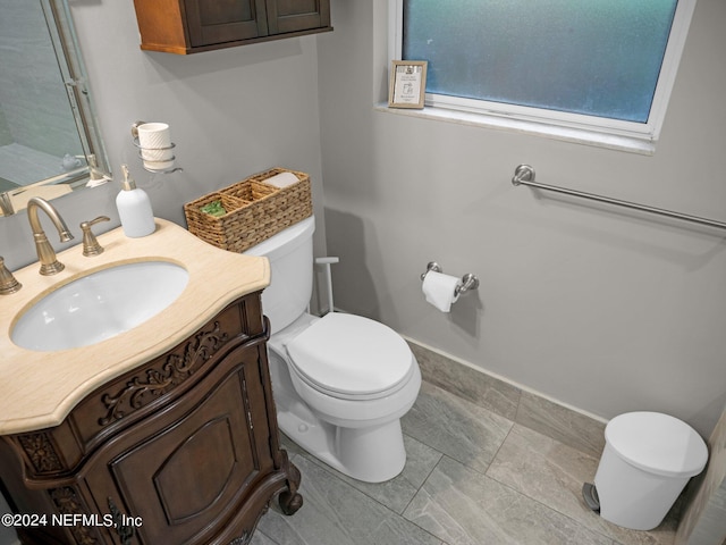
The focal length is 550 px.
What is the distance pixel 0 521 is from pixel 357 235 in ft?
4.94

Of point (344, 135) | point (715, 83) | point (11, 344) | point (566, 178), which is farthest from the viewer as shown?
point (344, 135)

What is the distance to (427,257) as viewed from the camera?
210cm

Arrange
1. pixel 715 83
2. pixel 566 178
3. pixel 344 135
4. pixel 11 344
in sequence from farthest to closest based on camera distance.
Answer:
pixel 344 135
pixel 566 178
pixel 715 83
pixel 11 344

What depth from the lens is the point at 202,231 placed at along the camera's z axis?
5.53 ft

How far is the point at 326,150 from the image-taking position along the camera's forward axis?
2176 mm

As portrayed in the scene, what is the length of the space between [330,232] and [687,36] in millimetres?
1436

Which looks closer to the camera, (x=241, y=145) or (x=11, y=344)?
(x=11, y=344)

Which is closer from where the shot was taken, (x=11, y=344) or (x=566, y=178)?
(x=11, y=344)

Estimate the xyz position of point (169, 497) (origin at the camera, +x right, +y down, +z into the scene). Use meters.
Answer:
(-0.47, 0.54, 1.31)

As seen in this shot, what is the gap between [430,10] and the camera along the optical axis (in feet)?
5.97

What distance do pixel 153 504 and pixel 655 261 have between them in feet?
4.95

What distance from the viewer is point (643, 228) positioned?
159cm

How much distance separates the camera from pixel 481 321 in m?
2.08

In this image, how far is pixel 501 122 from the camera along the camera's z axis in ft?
5.75

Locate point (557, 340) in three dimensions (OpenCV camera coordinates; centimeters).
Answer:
(69, 24, 193)

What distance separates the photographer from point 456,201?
192 centimetres

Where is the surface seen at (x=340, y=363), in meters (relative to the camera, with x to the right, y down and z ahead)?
(-0.07, 0.29, 1.75)

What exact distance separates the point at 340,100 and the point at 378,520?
1.48m

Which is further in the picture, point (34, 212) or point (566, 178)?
point (566, 178)

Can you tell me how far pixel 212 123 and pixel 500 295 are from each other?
3.77ft

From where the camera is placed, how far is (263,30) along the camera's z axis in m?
1.55

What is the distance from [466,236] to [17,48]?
4.65 ft
